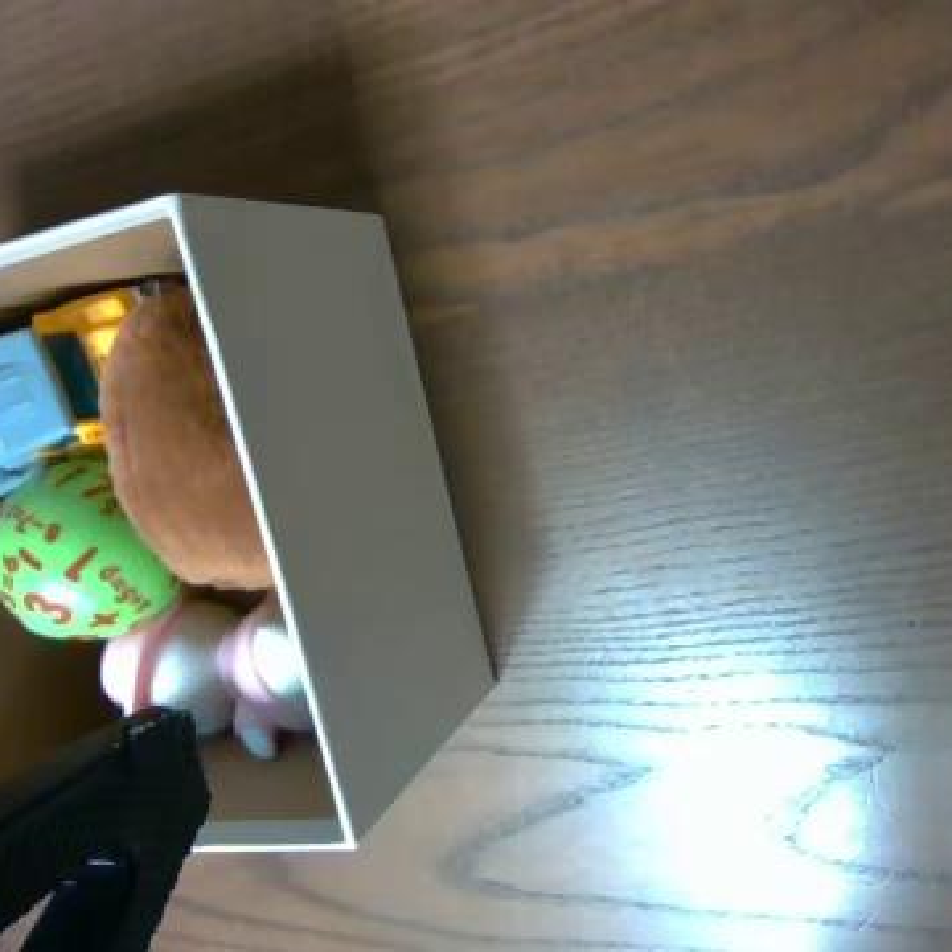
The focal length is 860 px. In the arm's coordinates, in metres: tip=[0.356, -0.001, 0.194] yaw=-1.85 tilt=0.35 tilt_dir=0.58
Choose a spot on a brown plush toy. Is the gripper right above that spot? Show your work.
Brown plush toy: pixel (178, 479)
Spot straight below the gripper: (765, 456)
Error right in the image ≈ -0.164 m
Error up in the image ≈ -0.001 m
Image right, in the arm's axes = (cos(yaw), sin(yaw)) = (cos(-1.85), sin(-1.85)) = (-0.276, -0.961)
Image up, in the arm's axes = (-sin(yaw), cos(yaw)) = (0.961, -0.276)
Move = error right · image right + error up · image up = -0.164 · (-0.276, -0.961) + (-0.001) · (0.961, -0.276) = (0.044, 0.158) m
Target = tip + move = (0.356, -0.001) + (0.044, 0.158) = (0.400, 0.157) m
Length of the move = √(0.044² + 0.158²) = 0.164 m
Lined up (within 0.02 m)? 0.164 ≥ 0.02, so no
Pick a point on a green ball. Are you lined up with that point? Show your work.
Green ball: pixel (80, 577)
Spot straight below the gripper: (765, 456)
Error right in the image ≈ -0.226 m
Error up in the image ≈ -0.043 m
Image right, in the arm's axes = (cos(yaw), sin(yaw)) = (cos(-1.85), sin(-1.85)) = (-0.276, -0.961)
Image up, in the arm's axes = (-sin(yaw), cos(yaw)) = (0.961, -0.276)
Move = error right · image right + error up · image up = -0.226 · (-0.276, -0.961) + (-0.043) · (0.961, -0.276) = (0.021, 0.229) m
Target = tip + move = (0.356, -0.001) + (0.021, 0.229) = (0.377, 0.228) m
Length of the move = √(0.021² + 0.229²) = 0.230 m
Lined up (within 0.02 m)? 0.230 ≥ 0.02, so no
